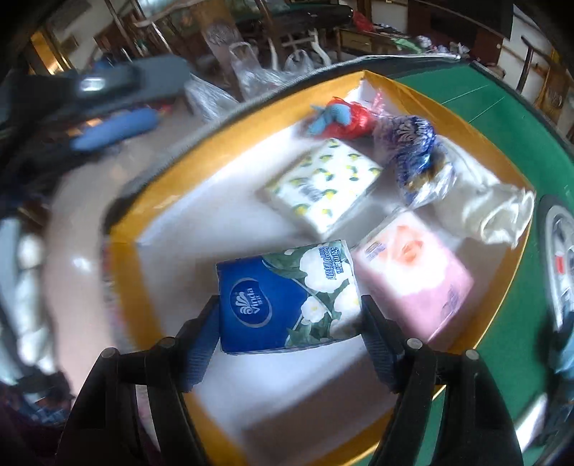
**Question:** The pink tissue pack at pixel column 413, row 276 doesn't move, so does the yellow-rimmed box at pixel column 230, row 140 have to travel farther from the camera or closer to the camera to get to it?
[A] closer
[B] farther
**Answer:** [A]

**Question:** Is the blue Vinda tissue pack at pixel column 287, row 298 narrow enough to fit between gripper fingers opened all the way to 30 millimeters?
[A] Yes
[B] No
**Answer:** [B]

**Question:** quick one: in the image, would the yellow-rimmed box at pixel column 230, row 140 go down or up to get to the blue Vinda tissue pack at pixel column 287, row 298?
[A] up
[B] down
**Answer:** [B]

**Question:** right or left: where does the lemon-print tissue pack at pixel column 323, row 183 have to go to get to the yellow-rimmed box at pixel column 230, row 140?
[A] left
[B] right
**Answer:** [A]

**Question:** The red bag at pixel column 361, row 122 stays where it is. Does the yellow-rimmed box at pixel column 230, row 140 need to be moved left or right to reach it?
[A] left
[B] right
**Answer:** [B]

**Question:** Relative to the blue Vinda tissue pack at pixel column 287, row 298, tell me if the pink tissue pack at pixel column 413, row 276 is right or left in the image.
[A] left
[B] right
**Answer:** [B]

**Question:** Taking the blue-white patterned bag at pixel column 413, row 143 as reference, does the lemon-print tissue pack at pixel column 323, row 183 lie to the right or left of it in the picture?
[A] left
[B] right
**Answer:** [A]

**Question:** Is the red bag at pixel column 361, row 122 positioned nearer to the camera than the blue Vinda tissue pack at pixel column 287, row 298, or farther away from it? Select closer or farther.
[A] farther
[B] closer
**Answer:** [A]

